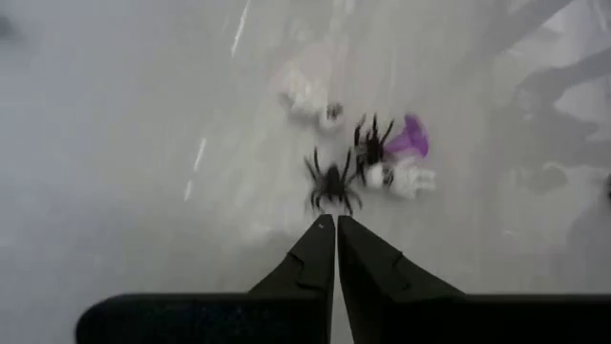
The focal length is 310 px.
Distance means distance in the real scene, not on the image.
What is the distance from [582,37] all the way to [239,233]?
11.72 inches

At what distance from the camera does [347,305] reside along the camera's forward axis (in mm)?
90

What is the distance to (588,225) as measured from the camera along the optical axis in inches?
7.32

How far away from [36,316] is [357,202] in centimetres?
13.0

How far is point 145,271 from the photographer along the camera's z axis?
0.385 ft

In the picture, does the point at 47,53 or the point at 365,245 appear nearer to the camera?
the point at 365,245

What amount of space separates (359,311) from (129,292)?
8.8cm

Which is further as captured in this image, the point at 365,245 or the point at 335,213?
the point at 335,213

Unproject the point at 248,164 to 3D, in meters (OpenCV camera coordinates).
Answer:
(-0.027, -0.005, 0.140)

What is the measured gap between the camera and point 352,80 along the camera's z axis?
168mm

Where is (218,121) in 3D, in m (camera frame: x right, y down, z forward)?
(-0.041, -0.024, 0.141)

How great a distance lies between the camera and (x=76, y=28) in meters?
0.136

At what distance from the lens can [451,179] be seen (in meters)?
0.167

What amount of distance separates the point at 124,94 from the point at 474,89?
19.3cm

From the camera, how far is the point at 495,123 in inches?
7.40

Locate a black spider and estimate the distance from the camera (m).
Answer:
(330, 182), 0.145 m

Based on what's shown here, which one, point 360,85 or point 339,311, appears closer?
point 339,311

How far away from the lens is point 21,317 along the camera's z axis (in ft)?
0.341
